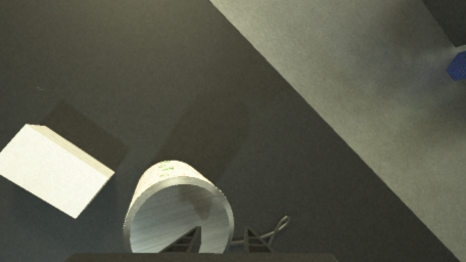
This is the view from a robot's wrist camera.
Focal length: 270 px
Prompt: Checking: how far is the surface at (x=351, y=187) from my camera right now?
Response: ~13.6 inches

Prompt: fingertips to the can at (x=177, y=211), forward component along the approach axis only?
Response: ~0.4 inches

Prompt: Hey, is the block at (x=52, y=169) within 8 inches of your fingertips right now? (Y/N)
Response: Y

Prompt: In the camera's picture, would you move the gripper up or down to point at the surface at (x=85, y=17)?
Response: up

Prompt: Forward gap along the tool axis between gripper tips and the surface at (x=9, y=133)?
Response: ~3.6 inches

